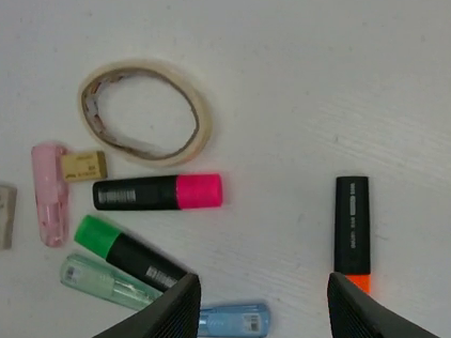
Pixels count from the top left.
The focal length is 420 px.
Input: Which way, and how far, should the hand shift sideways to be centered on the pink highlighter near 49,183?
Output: 7.0 inches left.
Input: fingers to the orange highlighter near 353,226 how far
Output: 6.8 inches.
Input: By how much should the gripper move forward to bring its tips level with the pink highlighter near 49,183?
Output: 6.3 inches.
